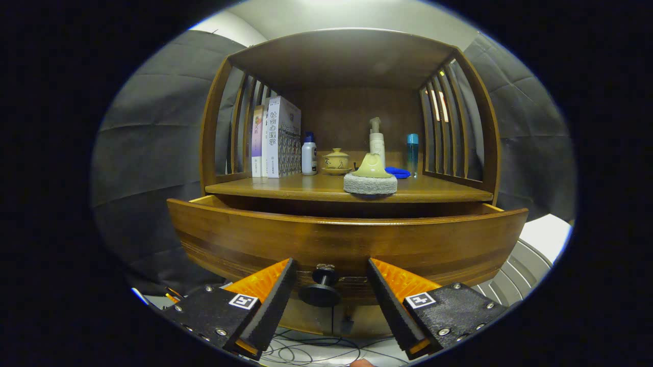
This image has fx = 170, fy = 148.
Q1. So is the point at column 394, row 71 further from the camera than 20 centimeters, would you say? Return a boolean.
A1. True

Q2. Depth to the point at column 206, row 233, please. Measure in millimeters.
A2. 158 millimeters

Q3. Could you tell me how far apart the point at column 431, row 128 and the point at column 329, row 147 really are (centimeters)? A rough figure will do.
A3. 37 centimeters

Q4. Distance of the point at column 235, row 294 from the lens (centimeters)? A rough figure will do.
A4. 7 centimeters

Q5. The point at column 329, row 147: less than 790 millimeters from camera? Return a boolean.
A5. True

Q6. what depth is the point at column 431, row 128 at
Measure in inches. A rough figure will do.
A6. 18 inches

